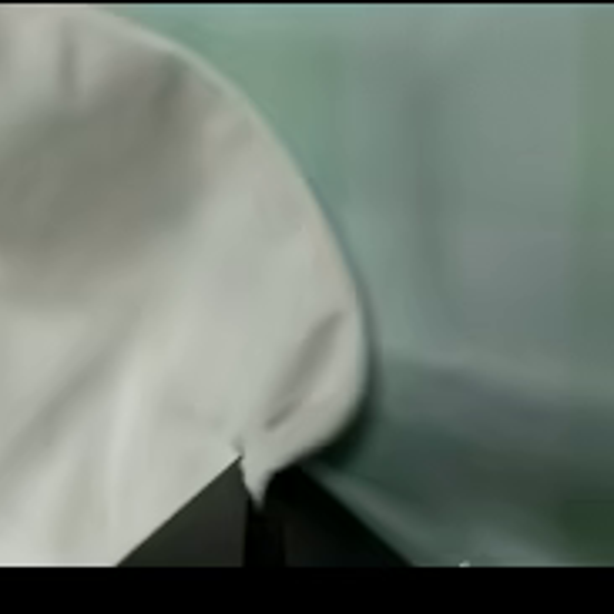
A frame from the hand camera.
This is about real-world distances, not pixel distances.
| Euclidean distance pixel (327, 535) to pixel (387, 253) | 6 cm. |
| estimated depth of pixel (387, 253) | 15 cm. |
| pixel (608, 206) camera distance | 12 cm. |
